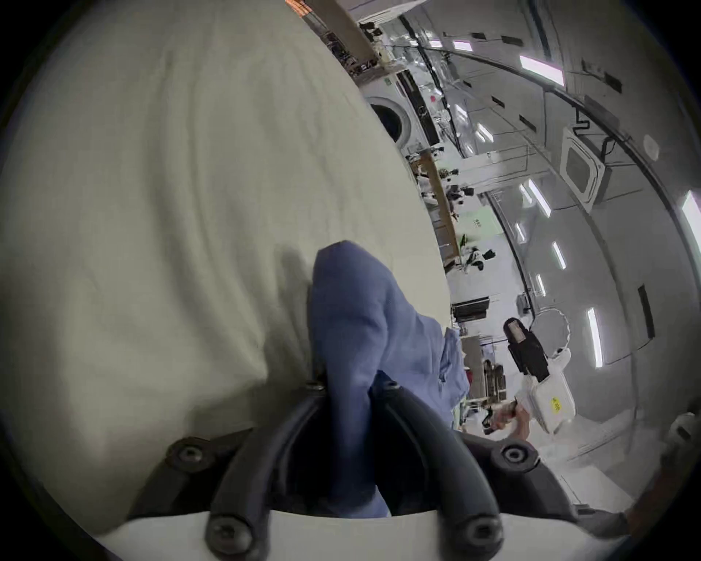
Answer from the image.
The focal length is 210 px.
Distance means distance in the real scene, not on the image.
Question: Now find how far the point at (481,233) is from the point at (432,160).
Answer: Roughly 426.6cm in a straight line.

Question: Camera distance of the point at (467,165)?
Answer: Maybe 537.9cm.

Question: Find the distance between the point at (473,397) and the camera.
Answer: 271.6cm, roughly.

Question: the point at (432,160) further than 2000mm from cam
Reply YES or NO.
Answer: NO.

